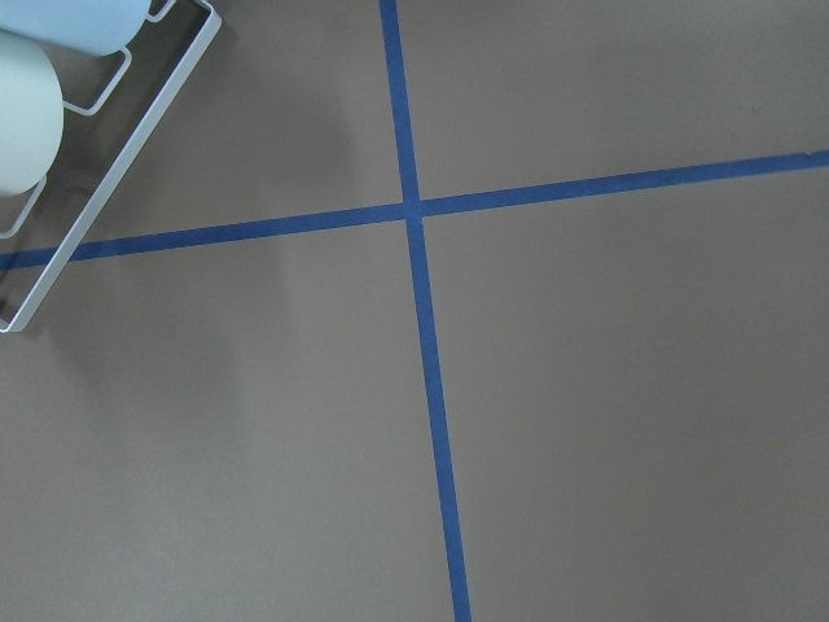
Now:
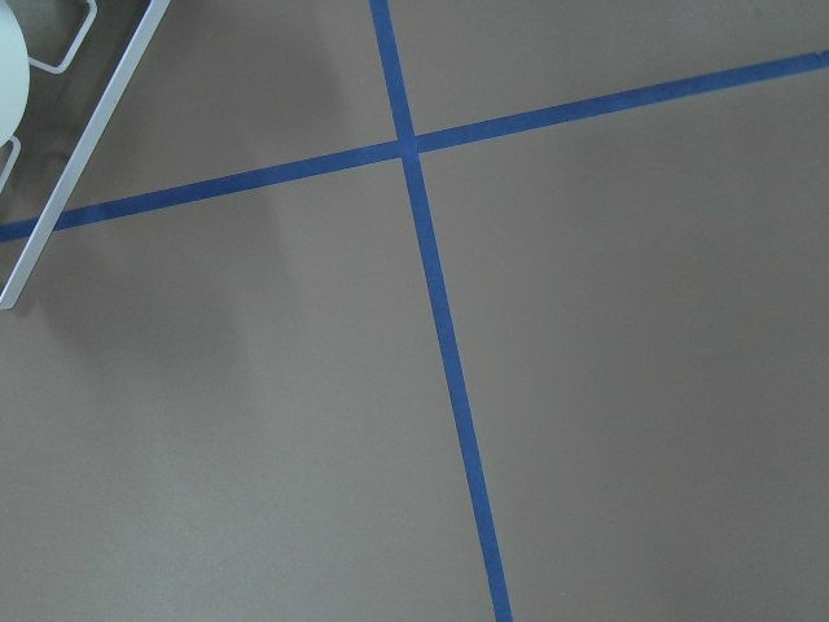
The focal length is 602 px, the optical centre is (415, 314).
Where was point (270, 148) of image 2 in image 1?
[282, 200]
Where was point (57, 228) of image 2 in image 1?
[73, 259]
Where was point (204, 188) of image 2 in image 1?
[216, 233]
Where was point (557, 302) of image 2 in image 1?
[544, 369]
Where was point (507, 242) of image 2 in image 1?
[500, 308]
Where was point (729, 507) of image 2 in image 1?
[698, 582]
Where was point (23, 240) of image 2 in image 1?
[41, 267]
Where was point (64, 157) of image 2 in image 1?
[86, 193]
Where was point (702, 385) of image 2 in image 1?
[679, 461]
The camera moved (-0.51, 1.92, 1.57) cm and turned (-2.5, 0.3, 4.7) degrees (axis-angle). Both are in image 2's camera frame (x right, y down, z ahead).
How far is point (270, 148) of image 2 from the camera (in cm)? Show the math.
In image 1: (282, 200)
Lens distortion: small
Without the rotation = (282, 200) rotated by (2.5, -0.3, -4.7) degrees = (267, 184)
Disparity in y = 184 - 148 = 36 px
Pixels from centre = 184 - 314 = -130 px
Depth = (focal length × move down - pixels from centre × move ahead) / disparity = (602 × 1.92 - (-130) × 1.57) / 36 = (1155.84 - (-204.1)) / 36 = 1359.94 / 36 = 37.8 cm
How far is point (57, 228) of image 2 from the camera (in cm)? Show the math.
In image 1: (73, 259)
Lens distortion: small
Without the rotation = (73, 259) rotated by (2.5, -0.3, -4.7) degrees = (63, 261)
Disparity in y = 261 - 228 = 33 px
Pixels from centre = 261 - 314 = -53 px
Depth = (focal length × move down - pixels from centre × move ahead) / disparity = (602 × 1.92 - (-53) × 1.57) / 33 = (1155.84 - (-83.21)) / 33 = 1239.05 / 33 = 37.5 cm
